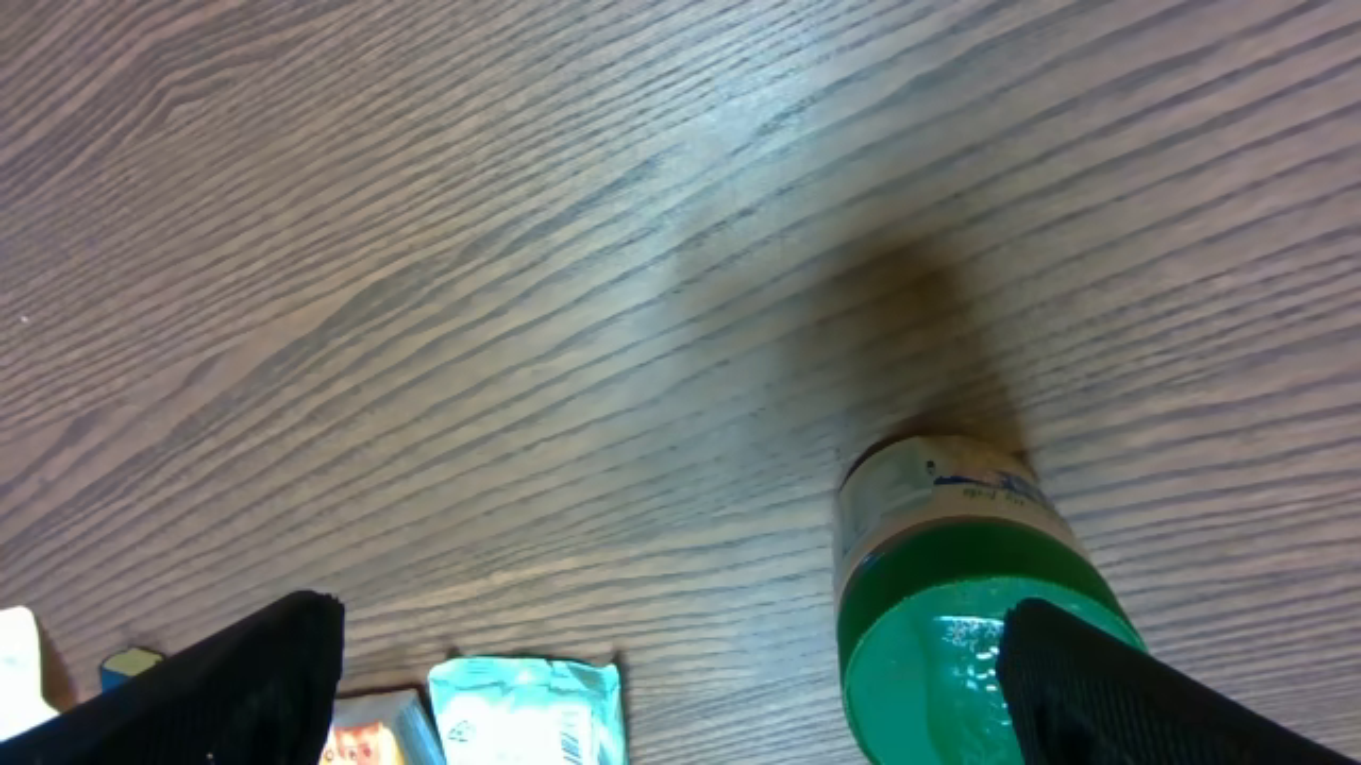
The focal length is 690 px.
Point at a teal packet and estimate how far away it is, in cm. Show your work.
Location: (526, 710)
Edge pixels: (434, 710), (622, 710)
Apparent size = 622 - 434 = 188 px
Physical size ≈ 7.7 cm
Distance from the camera = focal length * physical size / apparent size = 690 * 7.7 / 188 = 28.3 cm
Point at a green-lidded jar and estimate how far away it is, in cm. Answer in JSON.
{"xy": [958, 542], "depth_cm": 14.6}
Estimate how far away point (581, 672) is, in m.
0.269
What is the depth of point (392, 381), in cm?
25.3
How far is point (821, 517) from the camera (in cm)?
23.5
